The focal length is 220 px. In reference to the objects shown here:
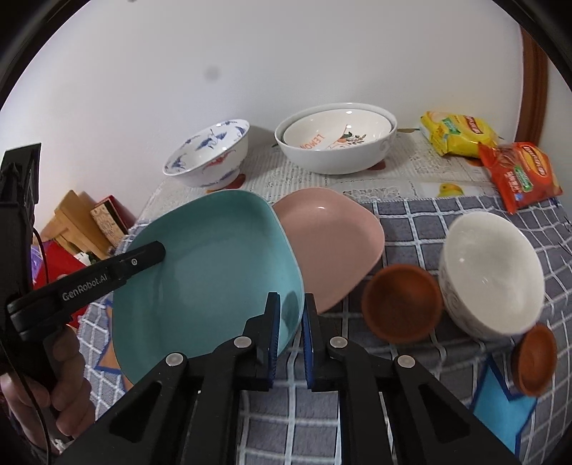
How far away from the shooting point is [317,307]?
0.194 metres

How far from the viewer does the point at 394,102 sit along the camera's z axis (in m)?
0.344

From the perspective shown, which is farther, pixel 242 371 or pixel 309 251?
pixel 309 251

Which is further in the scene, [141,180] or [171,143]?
[141,180]

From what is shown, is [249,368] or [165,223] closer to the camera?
[249,368]

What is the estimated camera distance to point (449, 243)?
151mm

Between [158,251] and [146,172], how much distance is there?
50.7 centimetres

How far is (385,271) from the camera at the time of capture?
18.4 centimetres

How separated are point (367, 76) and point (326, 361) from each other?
17.95 inches

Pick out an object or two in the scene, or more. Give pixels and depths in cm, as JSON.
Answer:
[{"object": "teal plate", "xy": [215, 272], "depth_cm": 16.2}]

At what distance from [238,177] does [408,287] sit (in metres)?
0.346

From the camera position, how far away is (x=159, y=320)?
0.147m

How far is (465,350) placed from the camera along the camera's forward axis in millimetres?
132

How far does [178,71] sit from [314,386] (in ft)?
1.761

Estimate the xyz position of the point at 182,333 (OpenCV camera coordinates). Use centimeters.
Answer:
(-8.1, 6.8, 14.3)

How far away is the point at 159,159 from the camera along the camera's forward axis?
48.2 centimetres

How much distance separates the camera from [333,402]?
5.91 inches

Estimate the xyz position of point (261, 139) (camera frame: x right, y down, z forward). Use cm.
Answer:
(-6.4, -23.0, 44.3)
